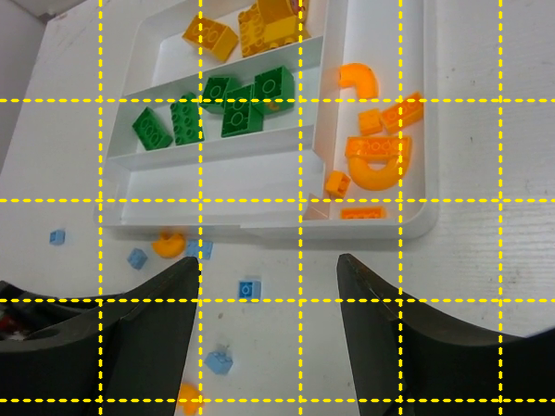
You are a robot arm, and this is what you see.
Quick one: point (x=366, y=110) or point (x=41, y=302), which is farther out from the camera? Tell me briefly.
Point (x=366, y=110) is further.

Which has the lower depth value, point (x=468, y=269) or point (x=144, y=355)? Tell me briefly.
Point (x=144, y=355) is closer.

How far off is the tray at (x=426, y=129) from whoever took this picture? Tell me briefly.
It's 0.237 m away.

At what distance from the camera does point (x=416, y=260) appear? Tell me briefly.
Estimated at 0.245 m.

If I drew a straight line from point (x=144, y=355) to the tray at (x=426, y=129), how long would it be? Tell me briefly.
Straight line: 0.214 m.

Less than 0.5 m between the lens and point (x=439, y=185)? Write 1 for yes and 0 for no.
1

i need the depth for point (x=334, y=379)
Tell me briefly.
I'd estimate 0.251 m.

